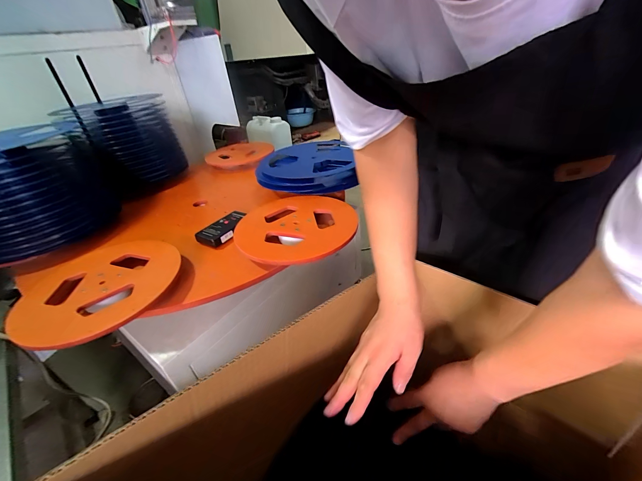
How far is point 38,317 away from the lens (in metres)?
0.469

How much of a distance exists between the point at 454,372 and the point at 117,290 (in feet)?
1.866

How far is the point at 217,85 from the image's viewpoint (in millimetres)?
1039

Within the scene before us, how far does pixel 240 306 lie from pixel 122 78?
0.937 meters

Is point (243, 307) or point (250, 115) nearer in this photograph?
point (243, 307)

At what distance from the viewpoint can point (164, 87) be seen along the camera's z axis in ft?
3.629

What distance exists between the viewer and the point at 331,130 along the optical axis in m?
2.175

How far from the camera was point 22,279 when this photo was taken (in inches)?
23.16

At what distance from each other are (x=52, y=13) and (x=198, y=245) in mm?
755

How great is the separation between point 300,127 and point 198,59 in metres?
1.496

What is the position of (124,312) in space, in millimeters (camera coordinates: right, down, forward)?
(-316, 116, 465)

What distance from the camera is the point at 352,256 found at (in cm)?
96.4

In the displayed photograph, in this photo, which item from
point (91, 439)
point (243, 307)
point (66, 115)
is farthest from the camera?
point (66, 115)

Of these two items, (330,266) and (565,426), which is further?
(330,266)

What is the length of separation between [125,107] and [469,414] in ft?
3.628

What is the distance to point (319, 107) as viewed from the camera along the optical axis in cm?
235.1

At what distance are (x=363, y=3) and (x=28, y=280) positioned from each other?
76.8cm

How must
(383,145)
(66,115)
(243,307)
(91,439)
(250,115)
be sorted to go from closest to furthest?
(383,145)
(243,307)
(91,439)
(66,115)
(250,115)

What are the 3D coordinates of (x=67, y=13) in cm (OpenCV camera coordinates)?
(-69.1, -62.0, 79.0)

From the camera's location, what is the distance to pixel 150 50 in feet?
3.269

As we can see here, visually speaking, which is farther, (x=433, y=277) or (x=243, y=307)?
(x=243, y=307)

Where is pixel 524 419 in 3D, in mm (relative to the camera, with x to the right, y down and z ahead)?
(348, 305, 494)

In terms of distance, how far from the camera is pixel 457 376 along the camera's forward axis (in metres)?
0.378
